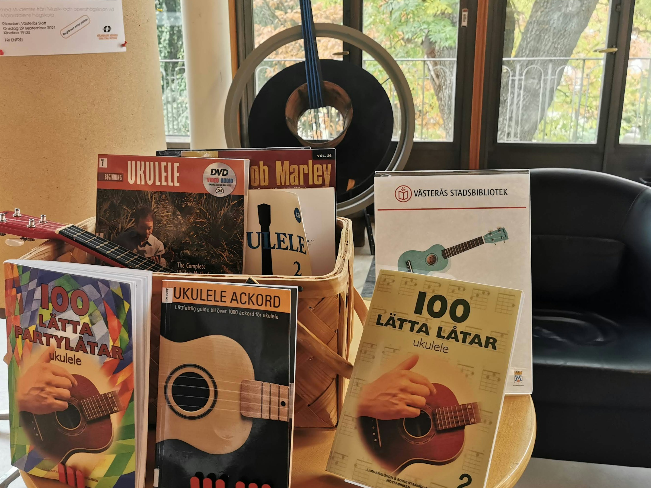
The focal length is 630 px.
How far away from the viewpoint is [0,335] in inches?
108

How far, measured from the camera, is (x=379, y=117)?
2835 millimetres

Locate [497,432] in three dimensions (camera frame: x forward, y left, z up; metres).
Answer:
(0.86, -0.23, -0.26)

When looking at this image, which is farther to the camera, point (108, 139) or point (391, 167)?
point (391, 167)

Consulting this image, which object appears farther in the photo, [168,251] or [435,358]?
[168,251]

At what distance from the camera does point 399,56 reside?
410cm

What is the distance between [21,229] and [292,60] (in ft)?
11.9

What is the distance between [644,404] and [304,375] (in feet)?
3.77

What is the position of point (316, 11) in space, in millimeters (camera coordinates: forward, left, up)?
(4082, 62, 1515)

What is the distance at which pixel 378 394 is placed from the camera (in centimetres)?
74

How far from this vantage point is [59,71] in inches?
69.7

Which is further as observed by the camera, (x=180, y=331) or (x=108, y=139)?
(x=108, y=139)

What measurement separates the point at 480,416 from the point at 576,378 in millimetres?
1002

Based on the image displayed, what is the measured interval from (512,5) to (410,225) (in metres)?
3.45

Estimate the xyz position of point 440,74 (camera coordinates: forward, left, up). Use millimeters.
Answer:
(4103, -748, 1100)

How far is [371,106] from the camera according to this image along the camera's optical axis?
2846 mm

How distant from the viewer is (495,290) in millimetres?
727

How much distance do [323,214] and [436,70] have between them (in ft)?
11.1

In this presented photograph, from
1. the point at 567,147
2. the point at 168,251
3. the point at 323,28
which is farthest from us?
the point at 567,147

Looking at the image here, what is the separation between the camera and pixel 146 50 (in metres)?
1.92

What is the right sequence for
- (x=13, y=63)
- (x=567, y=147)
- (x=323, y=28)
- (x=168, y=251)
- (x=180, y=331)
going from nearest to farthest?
(x=180, y=331) → (x=168, y=251) → (x=13, y=63) → (x=323, y=28) → (x=567, y=147)

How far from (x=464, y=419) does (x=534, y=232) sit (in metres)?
1.42

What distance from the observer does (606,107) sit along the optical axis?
393 centimetres
